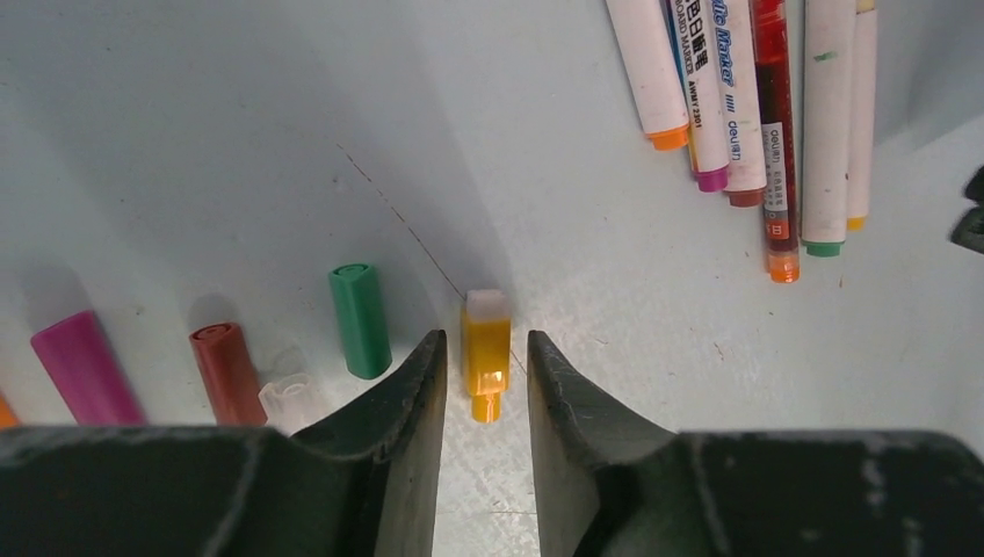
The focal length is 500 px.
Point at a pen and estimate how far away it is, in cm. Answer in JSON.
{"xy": [644, 64], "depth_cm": 13.5}
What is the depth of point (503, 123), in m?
0.137
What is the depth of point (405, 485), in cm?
7.0
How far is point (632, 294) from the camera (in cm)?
16.9
